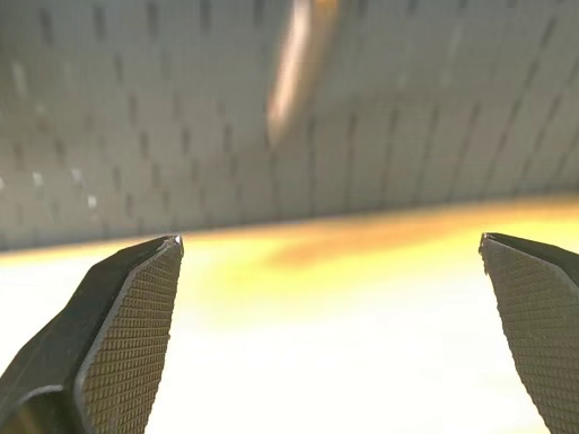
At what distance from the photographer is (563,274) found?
7.4 centimetres

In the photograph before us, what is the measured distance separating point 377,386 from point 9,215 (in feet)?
0.86

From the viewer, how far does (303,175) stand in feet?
0.94

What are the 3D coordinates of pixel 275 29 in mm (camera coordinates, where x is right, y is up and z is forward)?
(-6, 89, 208)

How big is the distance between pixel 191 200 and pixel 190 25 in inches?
4.89

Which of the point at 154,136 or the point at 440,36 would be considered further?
the point at 154,136

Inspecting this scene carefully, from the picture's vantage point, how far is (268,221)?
31.8 cm

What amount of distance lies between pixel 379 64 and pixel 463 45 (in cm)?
4.2

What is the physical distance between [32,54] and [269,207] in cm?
16.3

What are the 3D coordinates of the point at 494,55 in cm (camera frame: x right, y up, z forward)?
(10.6, 8.4, 22.4)

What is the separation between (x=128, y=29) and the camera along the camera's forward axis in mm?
205

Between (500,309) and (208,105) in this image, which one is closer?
(500,309)

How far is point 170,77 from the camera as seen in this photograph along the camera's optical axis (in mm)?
227

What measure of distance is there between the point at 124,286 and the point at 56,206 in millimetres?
258

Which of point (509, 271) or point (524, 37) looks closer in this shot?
point (509, 271)

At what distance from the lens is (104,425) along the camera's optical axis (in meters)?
0.07

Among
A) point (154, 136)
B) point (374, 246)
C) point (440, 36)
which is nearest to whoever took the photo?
point (440, 36)

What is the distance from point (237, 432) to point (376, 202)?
0.553 feet

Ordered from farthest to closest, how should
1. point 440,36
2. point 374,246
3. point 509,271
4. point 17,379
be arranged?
point 374,246, point 440,36, point 509,271, point 17,379

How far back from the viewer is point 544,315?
3.13 inches

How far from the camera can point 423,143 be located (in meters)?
0.27

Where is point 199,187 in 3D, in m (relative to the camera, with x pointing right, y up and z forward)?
(-0.059, 0.019, 0.291)

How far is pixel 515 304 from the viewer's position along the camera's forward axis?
0.09 m
